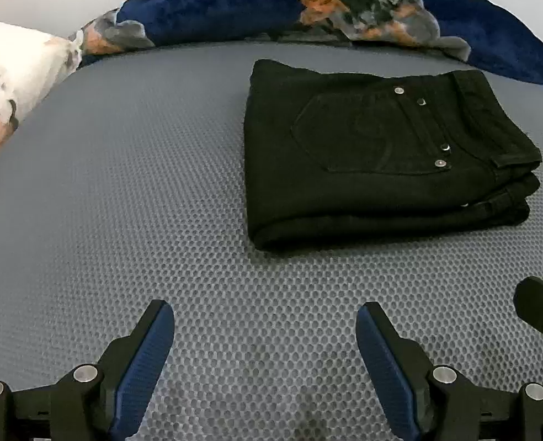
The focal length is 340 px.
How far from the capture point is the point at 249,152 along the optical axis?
301 mm

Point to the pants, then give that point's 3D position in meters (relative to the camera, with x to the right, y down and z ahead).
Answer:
(383, 157), at (0.094, -0.052, 0.270)

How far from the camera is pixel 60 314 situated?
0.231 m

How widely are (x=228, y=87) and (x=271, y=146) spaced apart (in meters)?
0.169

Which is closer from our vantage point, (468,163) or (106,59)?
(468,163)

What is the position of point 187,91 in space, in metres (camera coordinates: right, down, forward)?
(-0.110, -0.169, 0.415)

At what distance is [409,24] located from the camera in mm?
430

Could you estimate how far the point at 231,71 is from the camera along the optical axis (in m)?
0.440

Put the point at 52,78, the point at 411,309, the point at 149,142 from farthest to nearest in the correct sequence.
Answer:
the point at 52,78
the point at 149,142
the point at 411,309

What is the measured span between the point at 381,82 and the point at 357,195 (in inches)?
6.38

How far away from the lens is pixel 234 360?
0.681 feet

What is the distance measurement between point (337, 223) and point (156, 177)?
183 mm

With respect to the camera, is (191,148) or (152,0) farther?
(152,0)

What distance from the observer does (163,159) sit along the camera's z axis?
0.336m

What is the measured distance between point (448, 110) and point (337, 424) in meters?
0.291

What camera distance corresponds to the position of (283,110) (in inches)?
12.67

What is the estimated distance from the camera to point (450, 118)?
0.284m

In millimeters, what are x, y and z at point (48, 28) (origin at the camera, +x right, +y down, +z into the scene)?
(-494, -425, 545)
